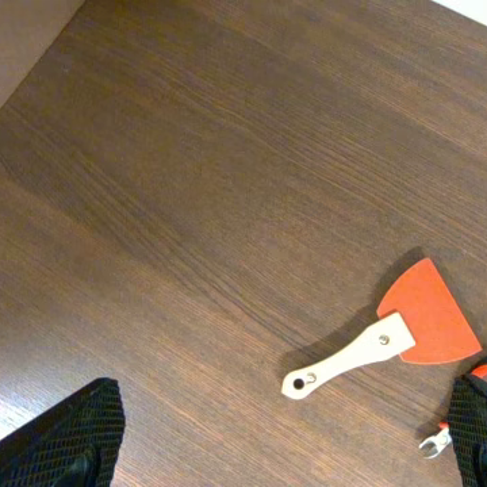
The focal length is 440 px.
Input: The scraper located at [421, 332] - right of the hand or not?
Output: Yes.
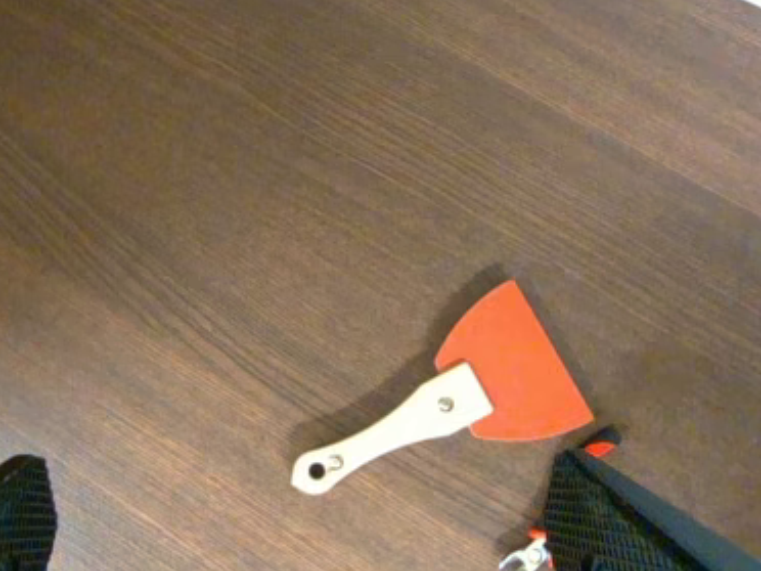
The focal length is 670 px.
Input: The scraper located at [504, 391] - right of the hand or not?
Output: Yes.
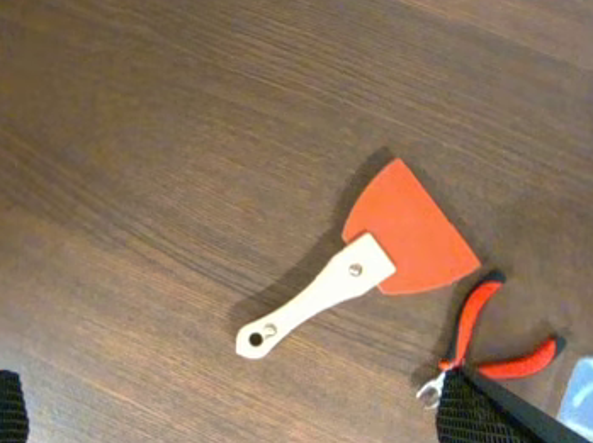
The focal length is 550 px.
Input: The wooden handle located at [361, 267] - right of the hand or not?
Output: Yes.
